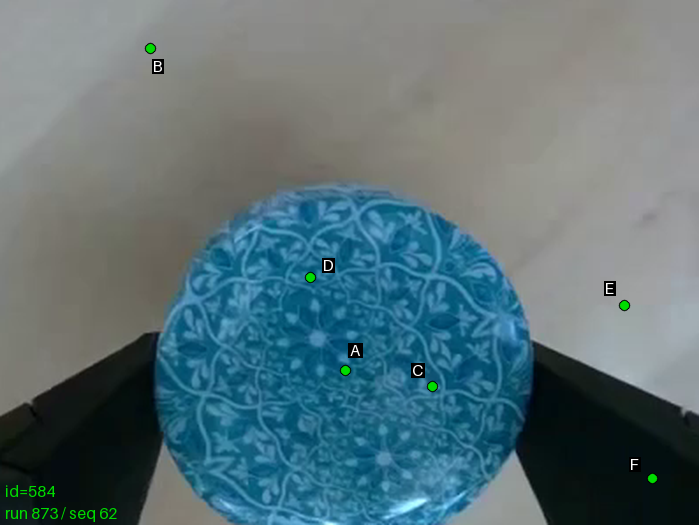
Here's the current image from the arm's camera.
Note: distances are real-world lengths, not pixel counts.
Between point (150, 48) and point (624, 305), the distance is 11.8 cm.
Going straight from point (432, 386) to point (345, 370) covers 1.3 cm.
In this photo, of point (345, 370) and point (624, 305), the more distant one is point (624, 305).
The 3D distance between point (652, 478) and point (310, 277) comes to 5.0 cm.
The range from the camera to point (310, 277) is 8.5 cm.
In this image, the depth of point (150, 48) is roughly 10.6 cm.
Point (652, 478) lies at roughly 7.2 cm from the camera.
